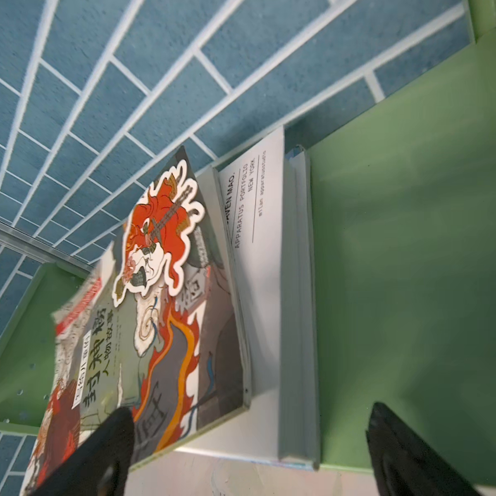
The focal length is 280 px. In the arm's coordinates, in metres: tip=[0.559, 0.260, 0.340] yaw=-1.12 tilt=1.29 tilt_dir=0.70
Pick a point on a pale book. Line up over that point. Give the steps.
Pale book: pixel (300, 308)
Spot straight below the gripper: (267, 424)
Offset right in the image ≈ 0.011 m
Offset up in the image ≈ 0.049 m
Image right, in the arm's axes = (cos(yaw), sin(yaw)) = (cos(-1.12), sin(-1.12)) = (0.436, -0.900)
Image up, in the arm's axes = (-sin(yaw), cos(yaw)) = (0.900, 0.436)
Move = offset right × image right + offset up × image up = 0.011 × (0.436, -0.900) + 0.049 × (0.900, 0.436) = (0.049, 0.011) m
Target = tip + move = (0.559, 0.260) + (0.049, 0.011) = (0.608, 0.271) m
Distance to move = √(0.049² + 0.011²) = 0.050 m
Lined up to begin with (within 0.02 m)? 0.050 ≥ 0.02, so no
